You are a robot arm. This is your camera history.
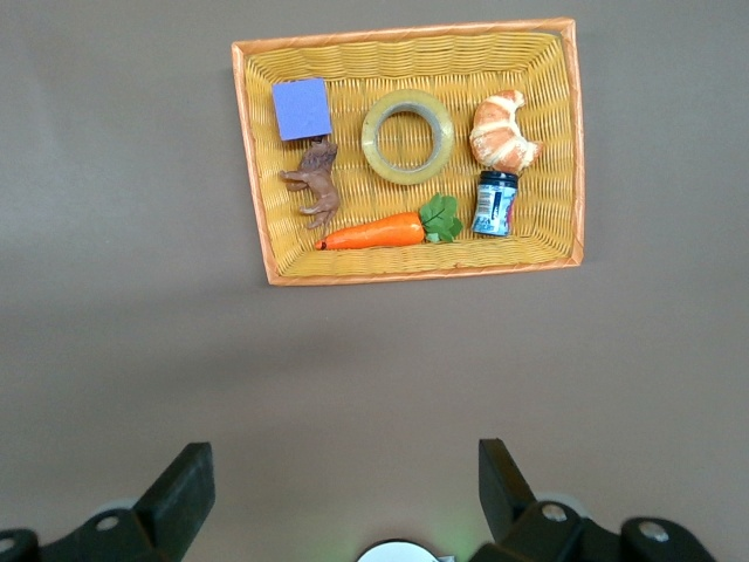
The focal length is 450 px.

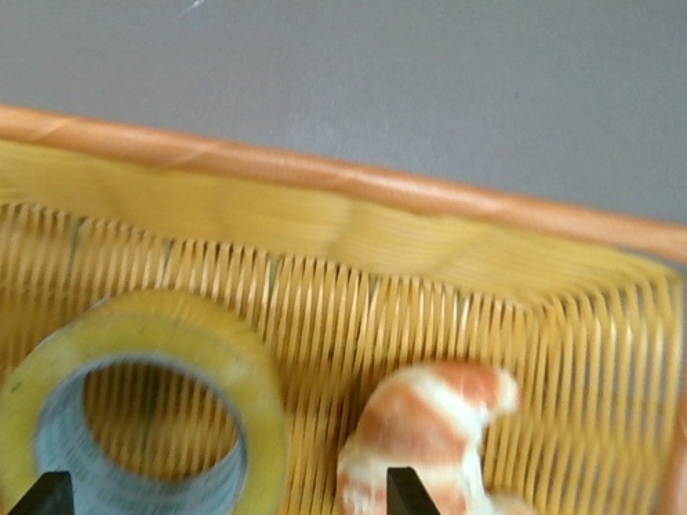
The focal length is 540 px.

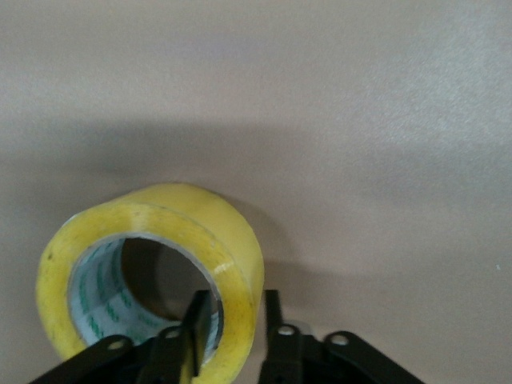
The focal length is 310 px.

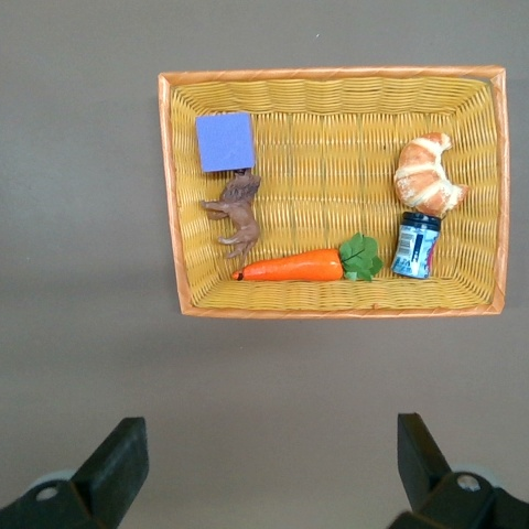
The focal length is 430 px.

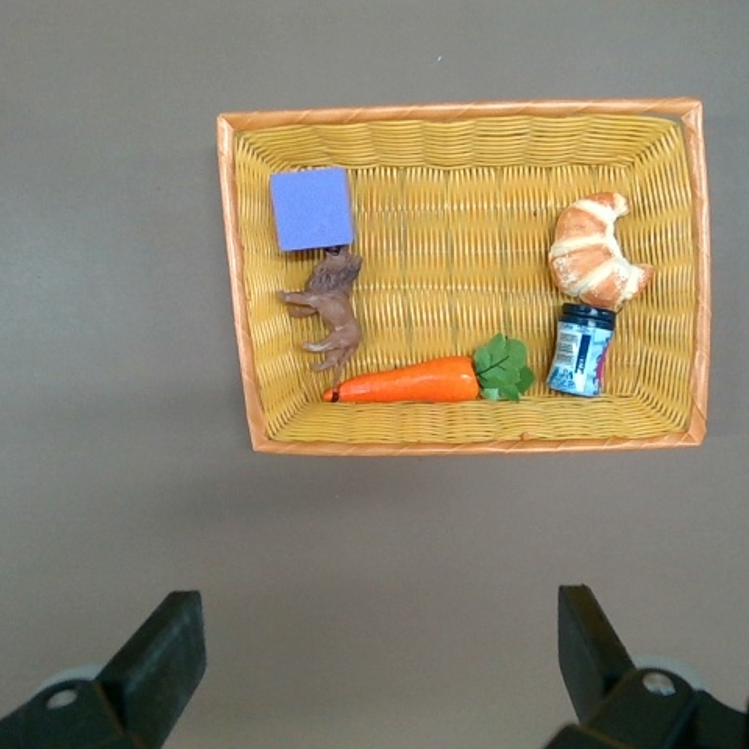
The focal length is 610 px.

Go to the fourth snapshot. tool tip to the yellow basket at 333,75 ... 0.409 metres
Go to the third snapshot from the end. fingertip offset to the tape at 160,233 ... left by 0.031 metres; up by 0.046 metres; back by 0.027 metres
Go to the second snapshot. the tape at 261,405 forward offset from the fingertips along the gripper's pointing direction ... 0.033 metres
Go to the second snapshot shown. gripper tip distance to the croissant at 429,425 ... 0.083 metres
